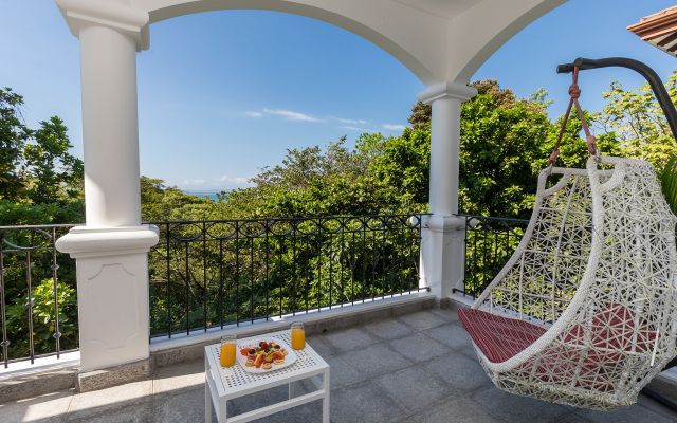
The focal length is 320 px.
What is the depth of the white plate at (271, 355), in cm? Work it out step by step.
Edges: (236, 358), (297, 355)
Physical size ≈ 29.8 cm
Size in the image = √((297 − 236)² + (358 − 355)²) = 61 px
Depth = focal length × physical size / size in the image = 320 × 29.8 / 61 = 156.3 cm
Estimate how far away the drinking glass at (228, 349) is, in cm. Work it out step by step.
Edges: (228, 335), (227, 367)
Physical size ≈ 15.1 cm
Size in the image = √((228 − 227)² + (367 − 335)²) = 32 px
Depth = focal length × physical size / size in the image = 320 × 15.1 / 32 = 151.0 cm
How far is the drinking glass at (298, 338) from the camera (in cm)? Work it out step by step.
Edges: (297, 322), (298, 350)
Physical size ≈ 14.6 cm
Size in the image = √((298 − 297)² + (350 − 322)²) = 28 px
Depth = focal length × physical size / size in the image = 320 × 14.6 / 28 = 166.9 cm
